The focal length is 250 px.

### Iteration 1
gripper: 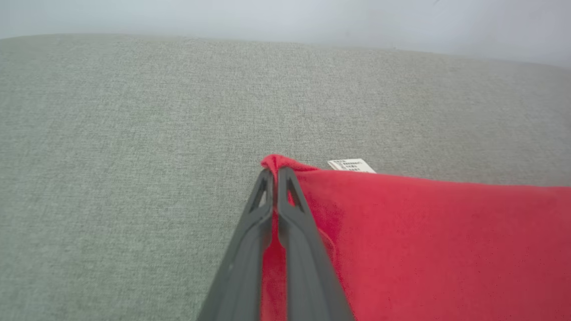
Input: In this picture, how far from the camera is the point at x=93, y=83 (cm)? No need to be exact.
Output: Approx. 19 centimetres.

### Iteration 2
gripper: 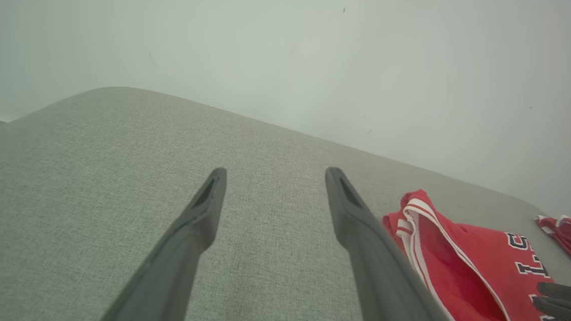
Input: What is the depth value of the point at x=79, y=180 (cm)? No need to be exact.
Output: Approx. 23 centimetres.
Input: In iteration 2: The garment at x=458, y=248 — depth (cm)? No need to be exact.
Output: Approx. 24 centimetres.
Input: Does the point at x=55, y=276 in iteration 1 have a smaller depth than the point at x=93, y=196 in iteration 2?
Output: Yes.

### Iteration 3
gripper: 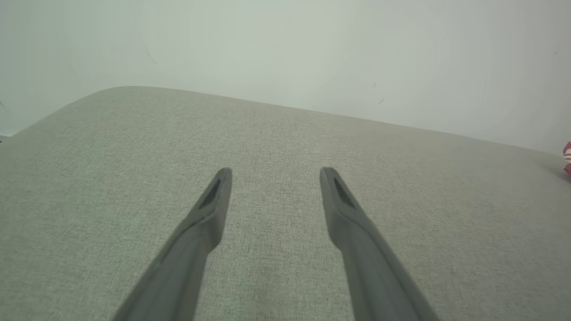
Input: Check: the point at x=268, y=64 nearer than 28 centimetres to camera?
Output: No.
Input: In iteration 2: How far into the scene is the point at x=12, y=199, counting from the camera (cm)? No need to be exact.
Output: Approx. 19 centimetres.
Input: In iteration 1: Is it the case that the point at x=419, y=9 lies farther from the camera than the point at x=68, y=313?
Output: Yes.
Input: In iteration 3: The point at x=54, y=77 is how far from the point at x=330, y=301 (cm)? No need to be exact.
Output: Approx. 80 centimetres.
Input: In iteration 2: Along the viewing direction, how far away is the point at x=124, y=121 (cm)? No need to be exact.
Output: Approx. 33 centimetres.
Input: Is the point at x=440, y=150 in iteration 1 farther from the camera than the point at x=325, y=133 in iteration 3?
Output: No.
